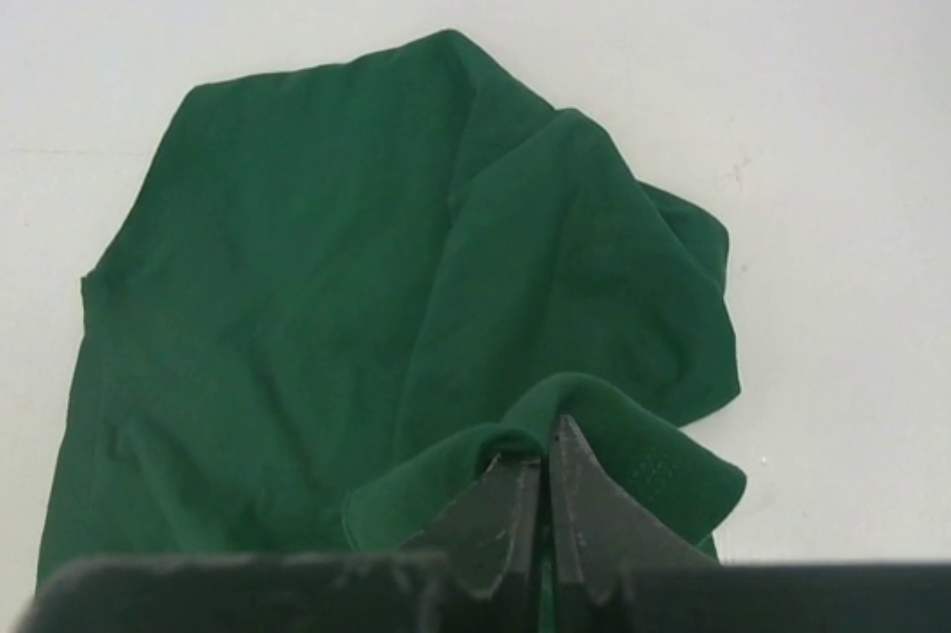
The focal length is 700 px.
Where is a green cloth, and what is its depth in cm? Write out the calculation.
Position in the image: (381, 262)
Edge pixels: (86, 314), (723, 279)
Size in the image = sqrt((723 - 86)^2 + (314 - 279)^2) = 638 px
Real size: about 39.2 cm
Distance from the camera = focal length * real size / size in the image = 700 * 39.2 / 638 = 43.0 cm
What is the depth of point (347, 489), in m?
0.385
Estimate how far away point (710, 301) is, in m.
0.401
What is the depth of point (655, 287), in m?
0.407
